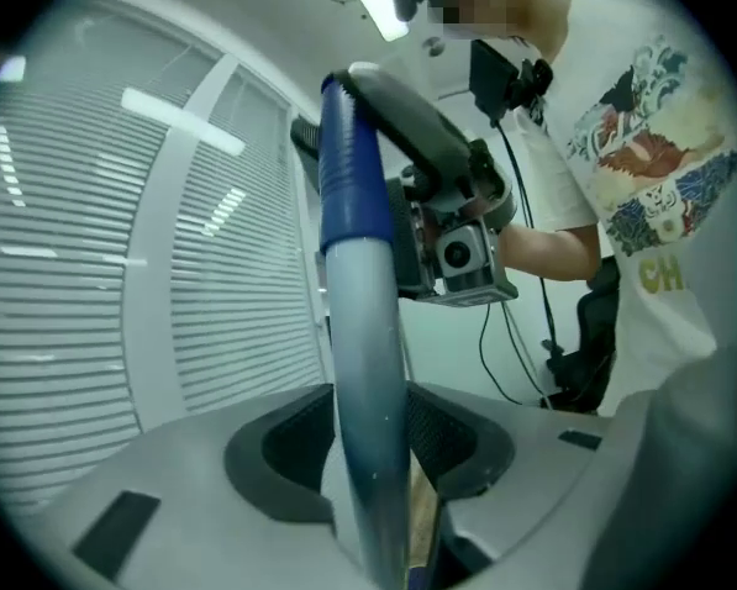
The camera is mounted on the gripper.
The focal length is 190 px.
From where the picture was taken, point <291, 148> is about 71 cm away.
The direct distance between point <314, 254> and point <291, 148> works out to 56 cm.
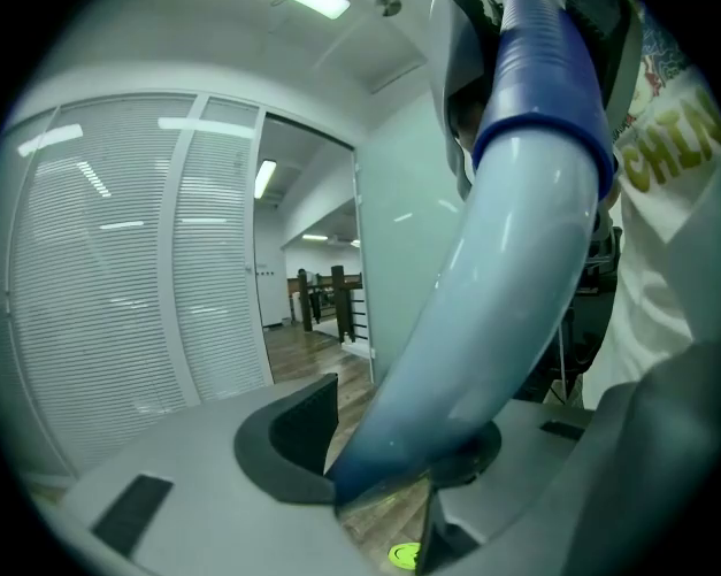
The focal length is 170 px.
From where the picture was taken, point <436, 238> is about 108 cm away.
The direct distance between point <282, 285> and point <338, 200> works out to 314 cm.
